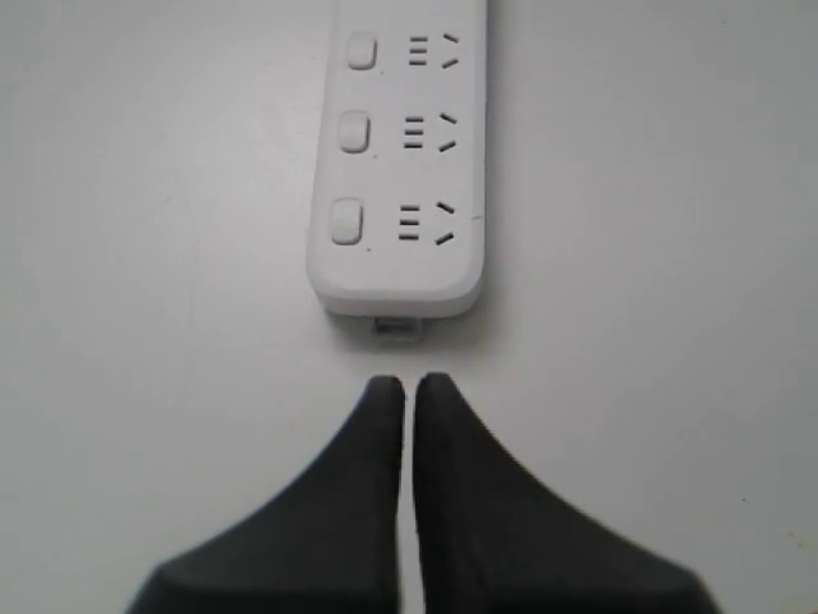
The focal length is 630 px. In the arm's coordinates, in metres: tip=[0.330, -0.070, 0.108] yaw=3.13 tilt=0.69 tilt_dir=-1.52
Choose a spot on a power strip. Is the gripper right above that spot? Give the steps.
Power strip: at (396, 242)
Where the gripper would land: (425, 470)
Gap right in the image: about -0.011 m
Gap up in the image: about 0.084 m
Image right, in the arm's axes = (cos(yaw), sin(yaw)) = (cos(3.13), sin(3.13)) = (-1.000, 0.012)
Image up, in the arm's axes = (-sin(yaw), cos(yaw)) = (-0.012, -1.000)
Move = gap right * image right + gap up * image up = -0.011 * (-1.000, 0.012) + 0.084 * (-0.012, -1.000) = (0.010, -0.084) m
New position = tip + move = (0.330, -0.070) + (0.010, -0.084) = (0.340, -0.154) m
Length of the move = sqrt(0.010^2 + (-0.084)^2) = 0.085 m
Lined up (within 0.02 m)? 0.085 >= 0.02, so no
